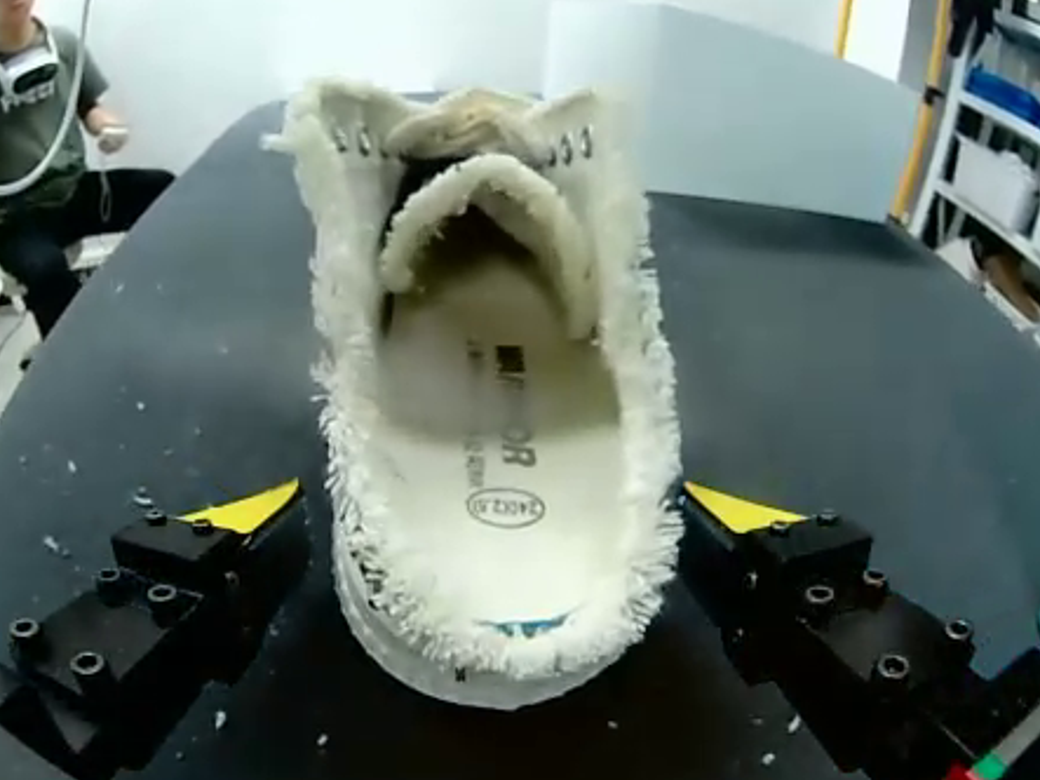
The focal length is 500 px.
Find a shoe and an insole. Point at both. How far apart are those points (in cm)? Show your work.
Shoe: pixel (498, 360), depth ≈ 14.8 cm
Insole: pixel (498, 442), depth ≈ 12.3 cm
Gap across the image ≈ 1.9 cm
Depth gap = 14.8 - 12.3 = 2.5 cm
Distance = sqrt(gap across the image^2 + depth gap^2) = sqrt(1.9^2 + 2.5^2) = 3.1 cm
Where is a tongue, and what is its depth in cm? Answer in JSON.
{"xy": [503, 186], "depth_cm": 12.4}
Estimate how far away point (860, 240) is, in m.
0.33
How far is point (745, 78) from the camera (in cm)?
29.8
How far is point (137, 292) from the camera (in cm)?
20.7
